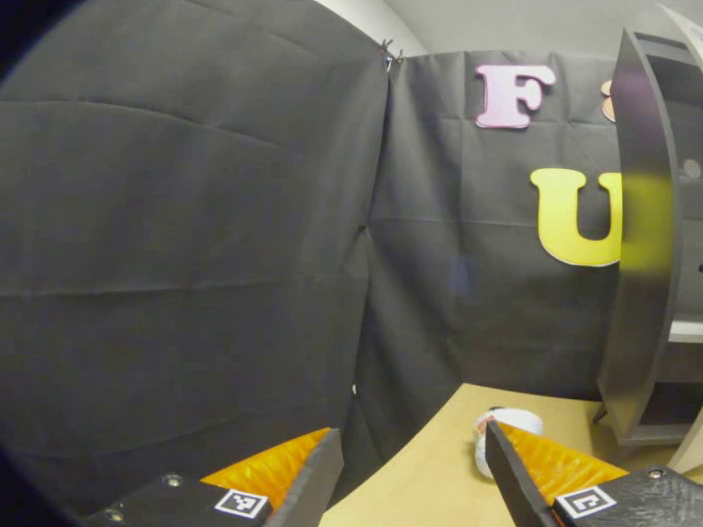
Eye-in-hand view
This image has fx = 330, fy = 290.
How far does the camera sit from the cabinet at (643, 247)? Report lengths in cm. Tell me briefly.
41 cm or so.
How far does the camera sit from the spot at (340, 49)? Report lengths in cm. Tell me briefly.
88 cm or so.
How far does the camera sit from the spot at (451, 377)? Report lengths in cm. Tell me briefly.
95 cm or so.
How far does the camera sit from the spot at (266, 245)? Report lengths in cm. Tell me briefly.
75 cm or so.
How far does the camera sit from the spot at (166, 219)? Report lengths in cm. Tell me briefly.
56 cm or so.
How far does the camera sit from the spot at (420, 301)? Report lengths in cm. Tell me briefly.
98 cm or so.
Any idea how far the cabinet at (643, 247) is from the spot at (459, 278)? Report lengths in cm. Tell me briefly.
approx 56 cm
